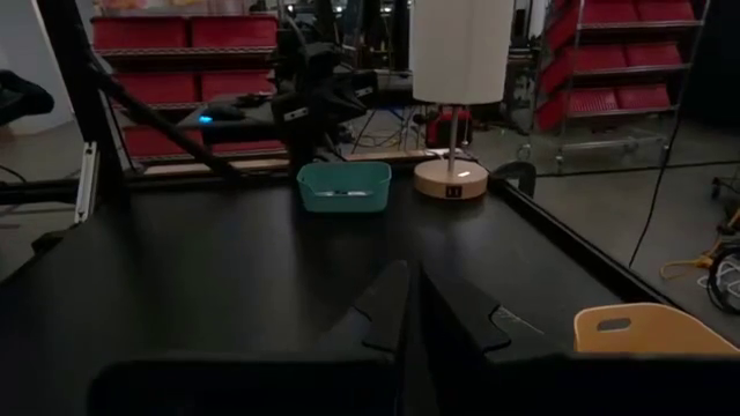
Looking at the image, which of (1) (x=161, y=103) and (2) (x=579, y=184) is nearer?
(1) (x=161, y=103)

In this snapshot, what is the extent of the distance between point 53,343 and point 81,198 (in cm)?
35.4

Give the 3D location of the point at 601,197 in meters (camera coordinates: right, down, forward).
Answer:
(1.742, -0.098, 2.849)

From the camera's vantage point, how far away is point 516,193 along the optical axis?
25.99 inches

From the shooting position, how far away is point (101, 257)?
506 millimetres

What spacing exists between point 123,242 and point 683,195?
11.723 ft

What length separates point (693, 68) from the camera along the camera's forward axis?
344.9 cm

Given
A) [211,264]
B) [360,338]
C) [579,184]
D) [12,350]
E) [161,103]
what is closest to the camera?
[360,338]

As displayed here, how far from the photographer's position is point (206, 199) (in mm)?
685

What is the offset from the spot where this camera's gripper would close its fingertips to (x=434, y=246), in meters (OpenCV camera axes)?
(0.074, 0.033, 0.419)

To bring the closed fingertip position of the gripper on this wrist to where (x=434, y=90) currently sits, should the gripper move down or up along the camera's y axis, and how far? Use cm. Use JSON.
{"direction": "up", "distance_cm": 21.2}

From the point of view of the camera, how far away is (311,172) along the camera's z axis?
0.675m

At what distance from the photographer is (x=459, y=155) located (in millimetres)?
850

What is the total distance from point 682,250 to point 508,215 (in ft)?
7.168

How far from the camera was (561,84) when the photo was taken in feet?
10.744

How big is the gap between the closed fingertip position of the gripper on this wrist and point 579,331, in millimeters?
262

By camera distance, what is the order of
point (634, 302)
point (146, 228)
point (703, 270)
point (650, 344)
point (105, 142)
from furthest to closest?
point (703, 270), point (105, 142), point (146, 228), point (634, 302), point (650, 344)

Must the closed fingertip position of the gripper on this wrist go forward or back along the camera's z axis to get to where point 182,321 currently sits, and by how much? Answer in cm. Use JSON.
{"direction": "forward", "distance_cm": 27.9}

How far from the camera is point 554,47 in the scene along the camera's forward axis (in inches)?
127.17

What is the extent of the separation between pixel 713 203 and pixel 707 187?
0.357 m

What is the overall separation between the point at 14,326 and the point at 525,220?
65.9 centimetres

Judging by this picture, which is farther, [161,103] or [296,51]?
[161,103]

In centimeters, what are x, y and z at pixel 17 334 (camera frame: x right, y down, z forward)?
(-35.5, 12.5, 37.2)

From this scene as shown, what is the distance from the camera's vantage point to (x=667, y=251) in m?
2.124

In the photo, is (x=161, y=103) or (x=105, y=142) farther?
(x=161, y=103)

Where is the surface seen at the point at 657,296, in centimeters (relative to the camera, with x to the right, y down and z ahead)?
(30.3, 9.2, 39.7)

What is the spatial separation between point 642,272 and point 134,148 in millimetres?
3252
